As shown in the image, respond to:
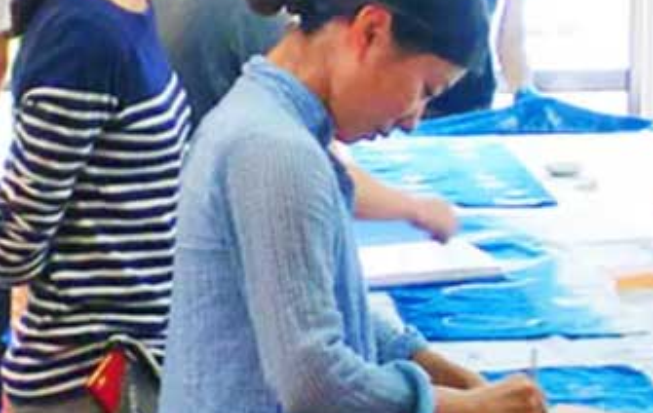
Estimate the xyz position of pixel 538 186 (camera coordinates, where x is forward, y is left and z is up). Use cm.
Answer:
(333, -37, 4)

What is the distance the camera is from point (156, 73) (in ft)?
6.47

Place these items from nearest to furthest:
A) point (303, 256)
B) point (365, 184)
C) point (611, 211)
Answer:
point (303, 256)
point (365, 184)
point (611, 211)

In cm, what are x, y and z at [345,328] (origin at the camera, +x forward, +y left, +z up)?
(157, -2, -10)

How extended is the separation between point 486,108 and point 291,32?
8.00 feet

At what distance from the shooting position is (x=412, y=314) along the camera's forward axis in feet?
8.34

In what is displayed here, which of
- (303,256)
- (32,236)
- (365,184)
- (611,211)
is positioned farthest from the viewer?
(611,211)

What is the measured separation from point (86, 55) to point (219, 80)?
0.45 metres

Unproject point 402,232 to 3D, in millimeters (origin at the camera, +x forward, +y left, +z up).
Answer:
(2964, -117, -41)

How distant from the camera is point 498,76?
4.27m

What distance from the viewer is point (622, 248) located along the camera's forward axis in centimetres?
288

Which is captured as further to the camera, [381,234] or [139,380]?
[381,234]

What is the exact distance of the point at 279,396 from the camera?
4.85ft

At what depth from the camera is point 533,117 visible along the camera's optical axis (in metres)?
3.93

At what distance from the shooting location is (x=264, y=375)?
58.8 inches

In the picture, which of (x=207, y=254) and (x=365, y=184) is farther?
(x=365, y=184)

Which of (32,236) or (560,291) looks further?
(560,291)

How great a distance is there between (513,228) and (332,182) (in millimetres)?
1551

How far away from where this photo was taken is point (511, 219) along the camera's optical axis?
10.2 ft

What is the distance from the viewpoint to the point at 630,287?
2663mm

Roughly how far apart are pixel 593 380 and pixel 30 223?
0.71m

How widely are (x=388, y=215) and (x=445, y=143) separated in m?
1.14

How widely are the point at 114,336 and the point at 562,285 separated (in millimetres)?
900
